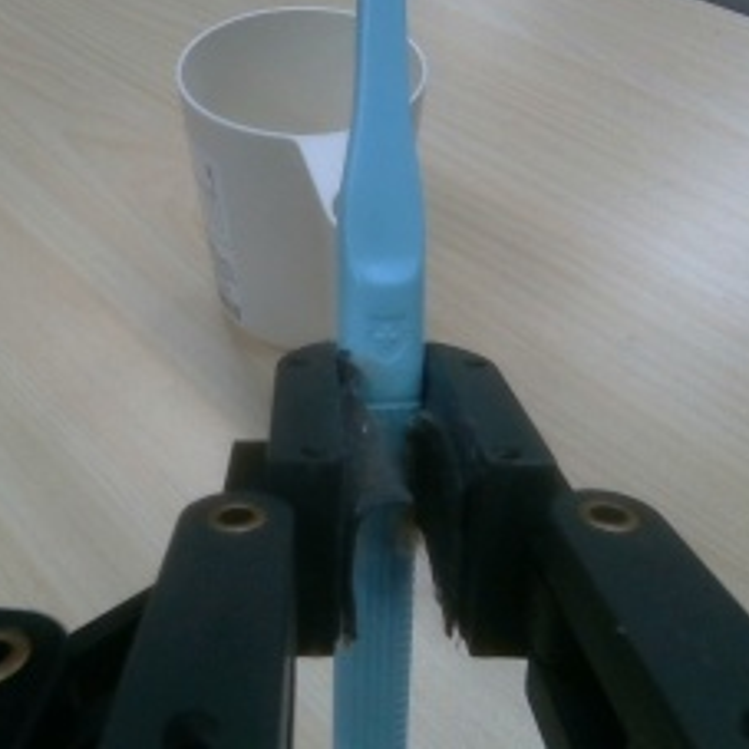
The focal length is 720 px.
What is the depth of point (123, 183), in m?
0.328
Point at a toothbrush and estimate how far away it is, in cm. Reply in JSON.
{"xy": [384, 206], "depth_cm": 9.5}
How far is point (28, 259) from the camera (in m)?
0.299
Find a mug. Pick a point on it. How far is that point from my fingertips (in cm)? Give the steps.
Where the fingertips would meet: pixel (369, 394), depth ~ 11.2 cm
Mug: pixel (268, 67), depth ~ 24.5 cm
Forward = object depth - fingertip depth = 24.5 - 11.2 = 13.3 cm
Right of the fingertips ~ -2.4 cm
Down from the fingertips ~ -10.4 cm
Distance = sqrt(forward**2 + right**2 + down**2) = sqrt(13.3**2 + (-2.4)**2 + (-10.4)**2) = 17.1 cm
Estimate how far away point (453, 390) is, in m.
0.089
